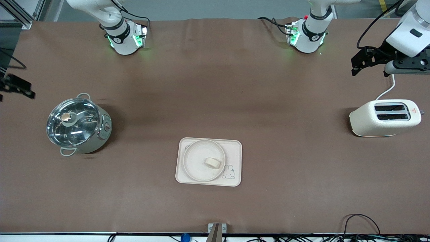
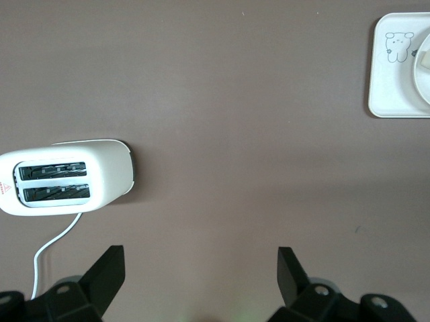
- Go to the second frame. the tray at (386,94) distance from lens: 58.5 centimetres.
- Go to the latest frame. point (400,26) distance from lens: 56.7 centimetres.
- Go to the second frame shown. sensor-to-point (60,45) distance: 59.9 centimetres.
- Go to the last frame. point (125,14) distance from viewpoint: 58.4 centimetres.
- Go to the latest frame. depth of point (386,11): 56.5 centimetres.
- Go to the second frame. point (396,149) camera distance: 60.5 centimetres.
